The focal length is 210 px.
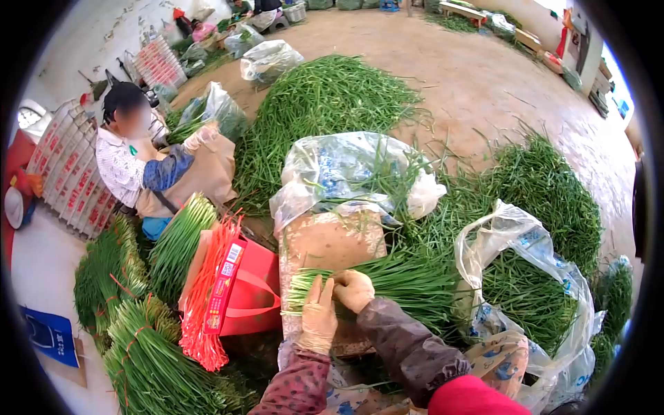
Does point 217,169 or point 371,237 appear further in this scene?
point 217,169

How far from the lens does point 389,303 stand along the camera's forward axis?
1.286ft

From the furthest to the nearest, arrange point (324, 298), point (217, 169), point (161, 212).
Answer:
point (217, 169) → point (161, 212) → point (324, 298)

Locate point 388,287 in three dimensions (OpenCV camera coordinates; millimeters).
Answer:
(151, 187, 471)

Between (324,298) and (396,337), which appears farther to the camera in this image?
(324,298)

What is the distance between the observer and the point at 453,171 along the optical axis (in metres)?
0.914

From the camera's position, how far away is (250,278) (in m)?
0.518

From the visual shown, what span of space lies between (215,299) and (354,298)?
1.104 feet

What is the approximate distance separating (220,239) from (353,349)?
1.566 ft

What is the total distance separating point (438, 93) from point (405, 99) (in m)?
0.284

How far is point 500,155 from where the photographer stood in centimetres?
88.2

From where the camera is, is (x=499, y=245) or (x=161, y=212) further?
(x=161, y=212)

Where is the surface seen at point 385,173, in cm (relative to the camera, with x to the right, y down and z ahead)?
(22.8, -14.1, 78.9)

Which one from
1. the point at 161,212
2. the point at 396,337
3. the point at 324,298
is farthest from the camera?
the point at 161,212

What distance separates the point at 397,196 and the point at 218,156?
85.7 centimetres

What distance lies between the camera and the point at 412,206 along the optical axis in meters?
0.676

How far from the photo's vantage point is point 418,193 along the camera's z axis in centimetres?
65.2

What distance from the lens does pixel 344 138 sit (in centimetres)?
80.2

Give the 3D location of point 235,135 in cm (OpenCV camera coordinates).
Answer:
(-62.3, -51.4, 129.9)

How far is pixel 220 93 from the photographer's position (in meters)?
1.075

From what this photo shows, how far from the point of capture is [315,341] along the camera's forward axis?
1.159 feet

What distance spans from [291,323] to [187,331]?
0.985 ft

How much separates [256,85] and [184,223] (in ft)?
5.276
